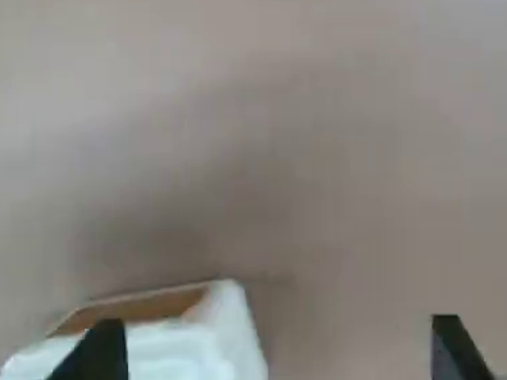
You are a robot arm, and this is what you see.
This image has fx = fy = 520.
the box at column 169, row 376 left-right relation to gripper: left
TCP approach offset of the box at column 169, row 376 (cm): 26.5
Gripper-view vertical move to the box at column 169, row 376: down
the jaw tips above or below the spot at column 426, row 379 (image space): above
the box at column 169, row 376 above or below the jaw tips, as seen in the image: below
